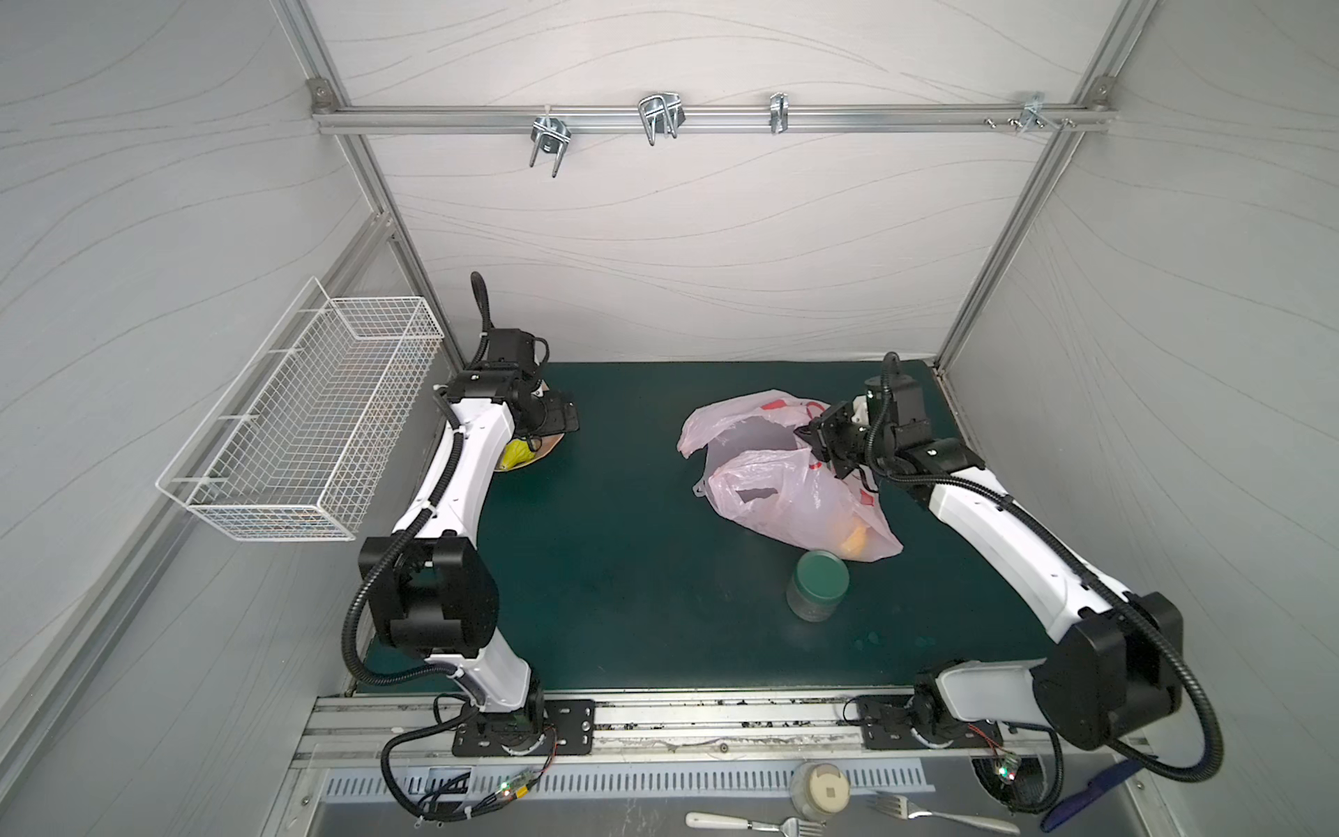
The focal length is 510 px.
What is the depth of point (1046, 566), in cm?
46.6
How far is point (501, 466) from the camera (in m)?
0.971
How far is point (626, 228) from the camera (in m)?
0.988
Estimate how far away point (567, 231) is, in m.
1.007
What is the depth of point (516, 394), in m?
0.609
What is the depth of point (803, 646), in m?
0.838
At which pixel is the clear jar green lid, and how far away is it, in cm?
(814, 596), 77.7 cm
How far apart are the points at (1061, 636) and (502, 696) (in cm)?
58.2
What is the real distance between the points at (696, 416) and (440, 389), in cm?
46.8
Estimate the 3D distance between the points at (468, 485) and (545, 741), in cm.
46.4
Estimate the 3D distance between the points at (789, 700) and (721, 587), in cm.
19.9
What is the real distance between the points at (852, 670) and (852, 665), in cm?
0.9
